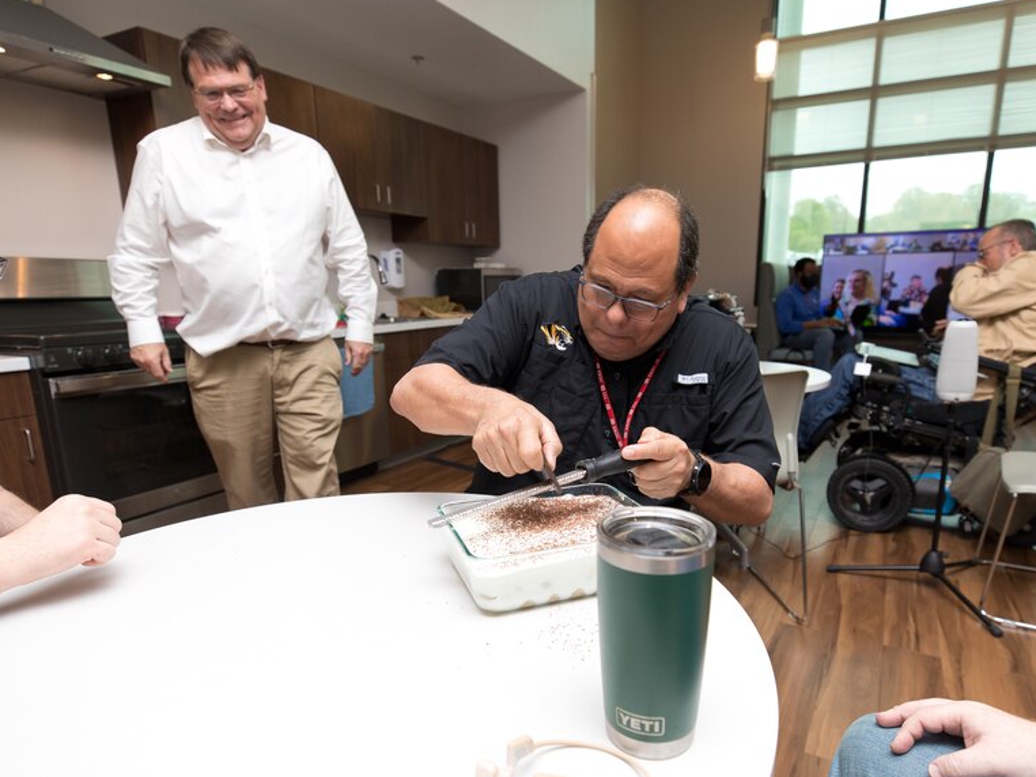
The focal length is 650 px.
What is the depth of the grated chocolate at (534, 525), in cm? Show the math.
Opposite edges: (450, 524), (620, 503)
Physical size ≈ 22.2 cm
Size in the image = √((620 - 450)² + (524 - 503)²) = 171 px
Depth = focal length × physical size / size in the image = 650 × 22.2 / 171 = 84.4 cm
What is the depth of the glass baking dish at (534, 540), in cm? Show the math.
Opposite edges: (433, 527), (634, 502)
Physical size ≈ 23.3 cm
Size in the image = √((634 - 433)² + (527 - 502)²) = 203 px
Depth = focal length × physical size / size in the image = 650 × 23.3 / 203 = 74.6 cm
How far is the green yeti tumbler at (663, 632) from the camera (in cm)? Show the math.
Opposite edges: (658, 507), (644, 759)
Physical size ≈ 19.0 cm
Size in the image = √((658 - 644)² + (759 - 507)²) = 252 px
Depth = focal length × physical size / size in the image = 650 × 19.0 / 252 = 49.0 cm
